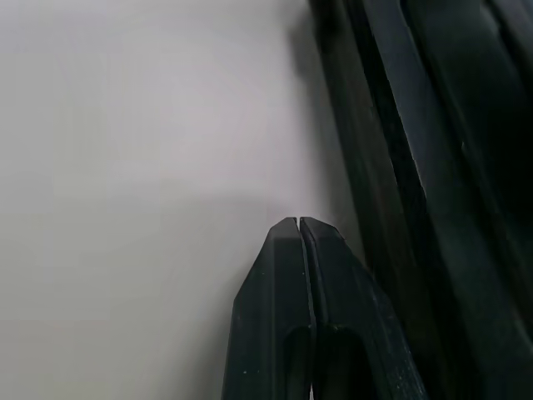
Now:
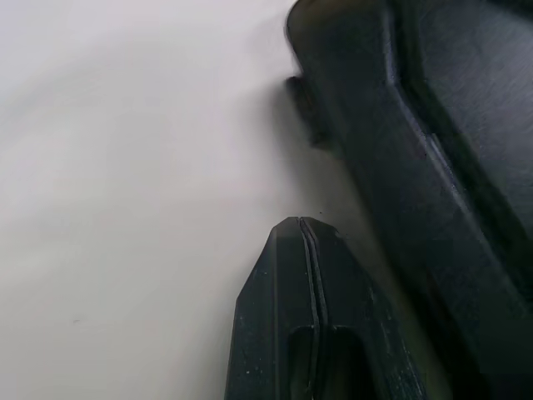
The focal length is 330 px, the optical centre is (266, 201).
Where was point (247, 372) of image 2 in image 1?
on the gripper
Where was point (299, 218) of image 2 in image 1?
on the gripper
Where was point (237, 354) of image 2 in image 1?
on the gripper
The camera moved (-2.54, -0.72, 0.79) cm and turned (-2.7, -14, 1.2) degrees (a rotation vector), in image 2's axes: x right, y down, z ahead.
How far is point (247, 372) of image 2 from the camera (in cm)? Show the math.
In image 1: it moves with the camera, so can't triangulate
Depth ≈ 5.3 cm
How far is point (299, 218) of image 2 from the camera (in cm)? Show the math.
In image 1: it moves with the camera, so can't triangulate
Depth ≈ 8.3 cm
